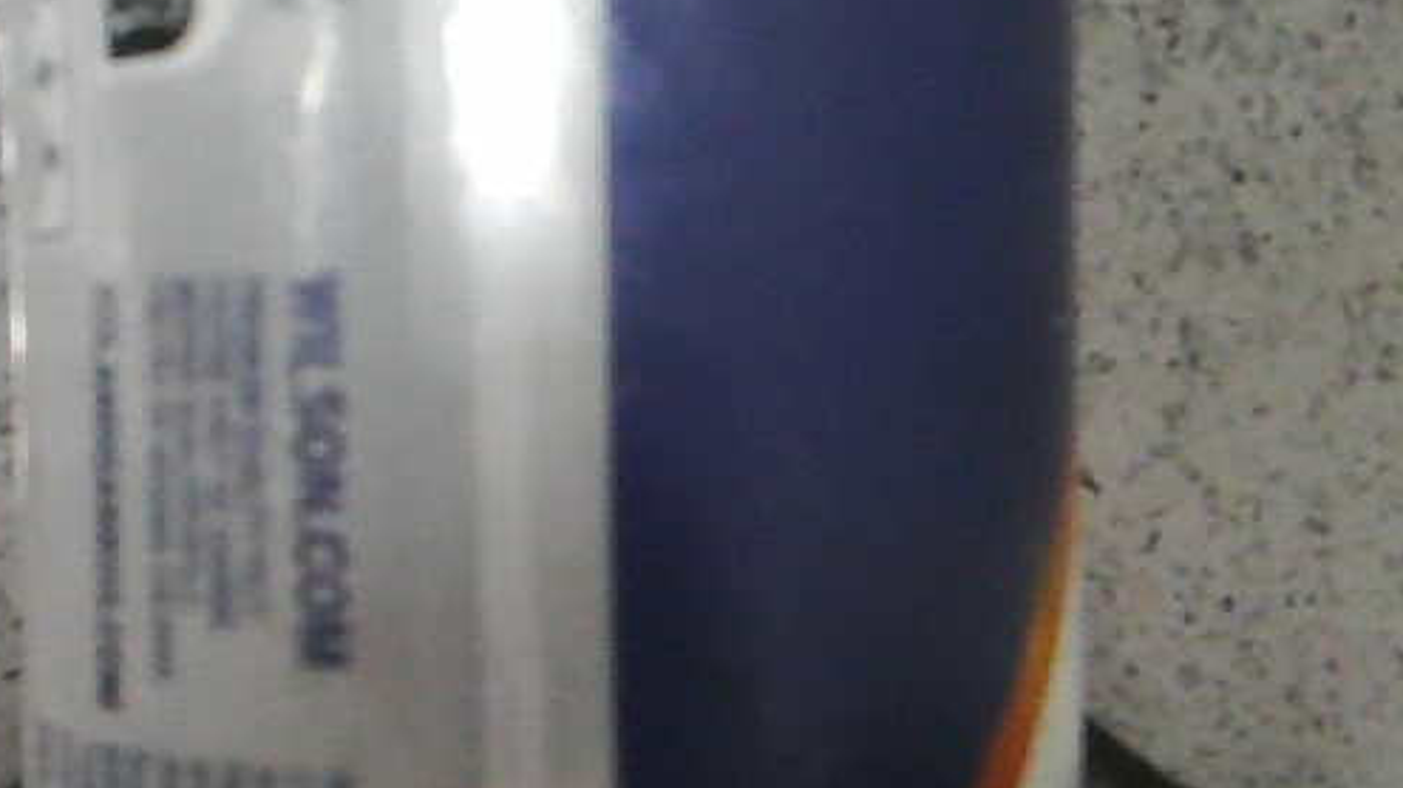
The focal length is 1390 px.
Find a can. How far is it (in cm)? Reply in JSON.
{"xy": [539, 145], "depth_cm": 7.5}
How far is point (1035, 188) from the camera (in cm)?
8.9
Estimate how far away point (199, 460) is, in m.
0.080
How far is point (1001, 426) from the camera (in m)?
0.085
